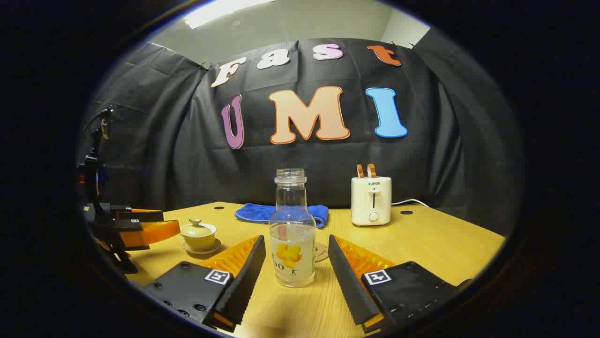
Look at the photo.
i need the depth for the spot at pixel 399,83
Report lengths in metres.
Answer: 0.485 meters.
When you look at this picture and think about how far things are from the camera, which would you say is nearer, the spot at pixel 191,85 or the spot at pixel 416,113?
Answer: The spot at pixel 416,113.
How far does the camera sit from the spot at pixel 299,80, in metres?
Answer: 0.623 meters.
quick q: the spot at pixel 255,102 farther from cam than the spot at pixel 199,96? (Y/N)
Answer: N.
Depth to the spot at pixel 236,239, please. Report lengths in metres.
Answer: 0.324 meters.
Checking: how far is the spot at pixel 236,239 from the spot at pixel 255,102, in metres?
Answer: 0.729 meters.
